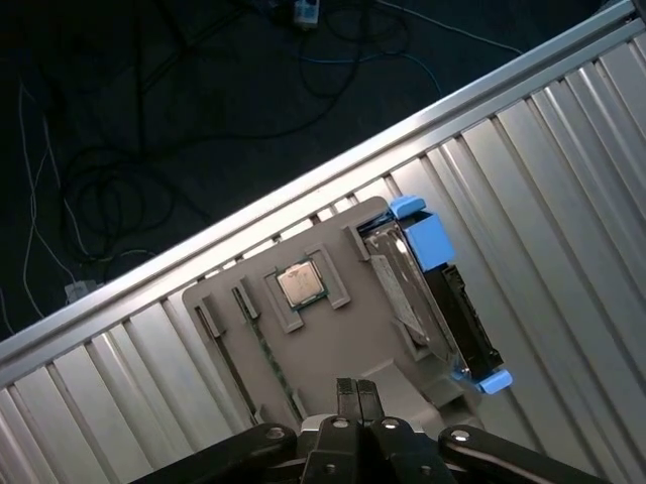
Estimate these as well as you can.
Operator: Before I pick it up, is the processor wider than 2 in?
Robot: no
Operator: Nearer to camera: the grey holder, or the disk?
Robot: the disk
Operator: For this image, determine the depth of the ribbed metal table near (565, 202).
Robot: 15 in
